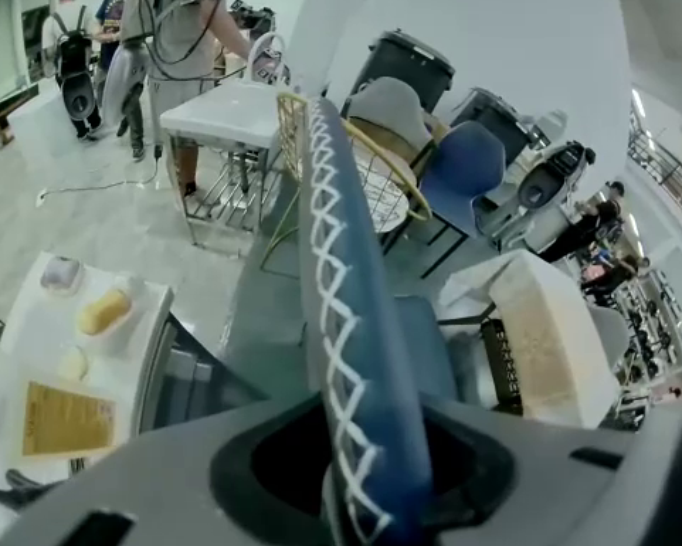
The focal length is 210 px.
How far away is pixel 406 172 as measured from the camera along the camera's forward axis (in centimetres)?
102.0

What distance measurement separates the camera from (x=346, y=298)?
0.229 feet

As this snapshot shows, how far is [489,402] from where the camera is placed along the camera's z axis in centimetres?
95.3

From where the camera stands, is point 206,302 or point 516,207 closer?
point 206,302

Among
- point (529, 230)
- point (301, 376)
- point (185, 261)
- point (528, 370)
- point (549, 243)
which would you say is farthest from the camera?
point (549, 243)

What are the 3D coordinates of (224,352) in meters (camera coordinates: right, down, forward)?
(-0.437, 0.288, 0.723)

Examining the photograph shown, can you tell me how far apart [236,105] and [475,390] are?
1.85 metres

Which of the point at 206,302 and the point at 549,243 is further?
the point at 549,243

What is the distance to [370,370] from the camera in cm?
6.0

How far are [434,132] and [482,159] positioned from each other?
35.3cm

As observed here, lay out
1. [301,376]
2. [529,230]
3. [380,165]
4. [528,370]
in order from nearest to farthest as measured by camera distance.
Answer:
[528,370] < [301,376] < [380,165] < [529,230]

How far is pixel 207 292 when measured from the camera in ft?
3.51

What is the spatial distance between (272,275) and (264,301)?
12.9 centimetres

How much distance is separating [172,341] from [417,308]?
0.59 m

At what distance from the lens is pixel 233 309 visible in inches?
32.32

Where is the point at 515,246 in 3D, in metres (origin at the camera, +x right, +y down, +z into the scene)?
(2.259, -0.390, 2.278)

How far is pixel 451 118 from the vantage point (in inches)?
63.74

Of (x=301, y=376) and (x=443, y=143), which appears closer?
(x=301, y=376)

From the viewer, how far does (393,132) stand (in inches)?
42.47

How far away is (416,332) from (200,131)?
3.256ft

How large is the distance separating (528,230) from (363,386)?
2.78m

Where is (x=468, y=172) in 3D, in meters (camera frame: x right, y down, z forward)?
(0.725, -0.599, 1.061)

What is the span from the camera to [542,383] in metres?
0.40
